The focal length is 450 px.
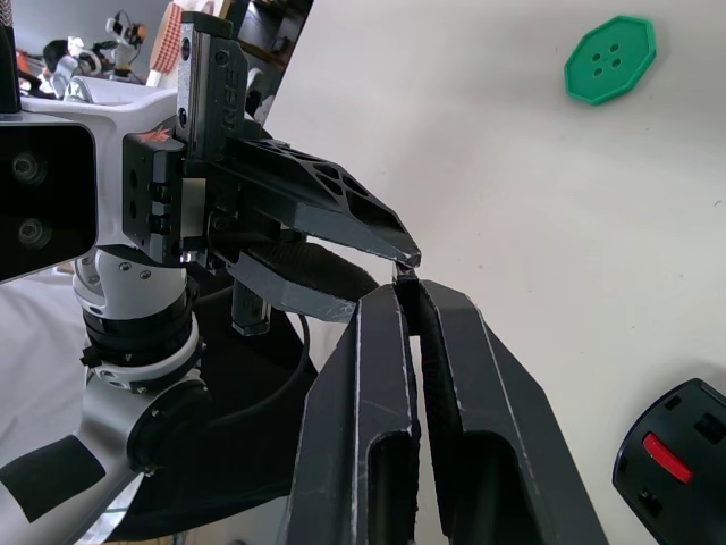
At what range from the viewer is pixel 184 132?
142 mm

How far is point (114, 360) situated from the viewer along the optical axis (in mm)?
268

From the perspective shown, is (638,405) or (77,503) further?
(77,503)

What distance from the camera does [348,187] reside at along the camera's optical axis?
4.67 inches

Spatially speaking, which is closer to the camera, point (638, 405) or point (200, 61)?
point (200, 61)

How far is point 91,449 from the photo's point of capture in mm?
289

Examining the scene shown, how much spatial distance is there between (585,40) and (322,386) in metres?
0.256

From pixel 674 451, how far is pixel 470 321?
0.137 m

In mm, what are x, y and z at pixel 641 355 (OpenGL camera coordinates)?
(126, -37, -190)

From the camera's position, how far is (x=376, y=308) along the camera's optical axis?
0.262 ft

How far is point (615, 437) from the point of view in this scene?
0.191m

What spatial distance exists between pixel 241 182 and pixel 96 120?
66mm

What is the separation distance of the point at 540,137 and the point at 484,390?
0.748 ft

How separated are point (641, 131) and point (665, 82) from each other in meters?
0.024

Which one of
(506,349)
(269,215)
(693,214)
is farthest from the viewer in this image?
(693,214)

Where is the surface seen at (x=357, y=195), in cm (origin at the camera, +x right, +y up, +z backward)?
(0.0, 2.0, -11.8)

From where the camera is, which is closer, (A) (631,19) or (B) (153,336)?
(A) (631,19)

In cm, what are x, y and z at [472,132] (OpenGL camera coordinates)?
(7.8, 9.3, -29.3)

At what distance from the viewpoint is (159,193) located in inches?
5.58

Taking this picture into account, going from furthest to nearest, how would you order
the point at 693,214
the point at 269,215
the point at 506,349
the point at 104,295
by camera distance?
the point at 104,295, the point at 693,214, the point at 269,215, the point at 506,349

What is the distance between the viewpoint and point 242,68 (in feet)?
0.449

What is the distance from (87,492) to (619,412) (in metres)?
0.316

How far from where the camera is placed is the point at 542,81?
258mm
